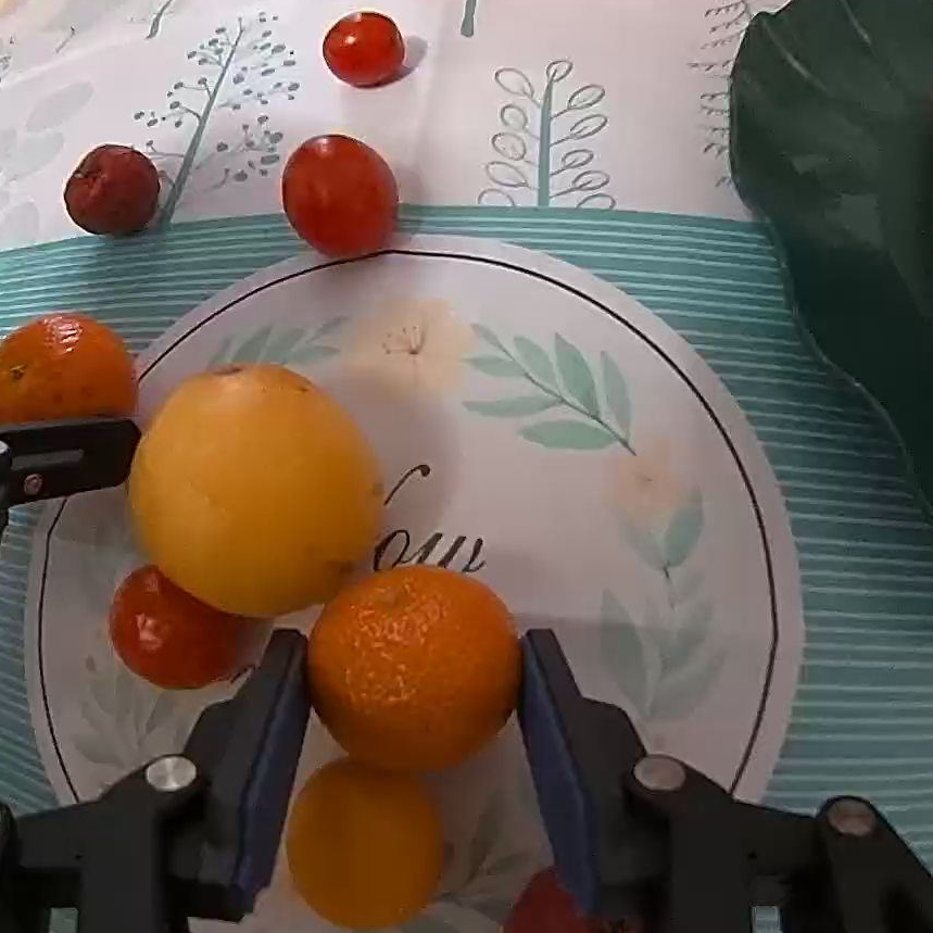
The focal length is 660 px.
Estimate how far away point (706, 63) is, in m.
0.179
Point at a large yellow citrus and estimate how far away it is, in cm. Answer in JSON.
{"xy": [252, 487], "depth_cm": 11.8}
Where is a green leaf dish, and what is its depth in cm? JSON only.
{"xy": [844, 162], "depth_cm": 14.2}
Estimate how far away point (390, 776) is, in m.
0.118
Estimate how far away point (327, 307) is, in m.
0.178
